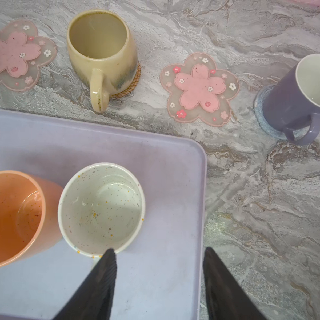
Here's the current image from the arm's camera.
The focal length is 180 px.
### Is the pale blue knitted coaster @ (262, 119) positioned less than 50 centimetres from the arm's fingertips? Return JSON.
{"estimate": true}

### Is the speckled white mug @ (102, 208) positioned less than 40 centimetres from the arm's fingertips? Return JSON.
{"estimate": true}

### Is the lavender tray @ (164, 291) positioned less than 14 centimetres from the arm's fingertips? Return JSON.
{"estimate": false}

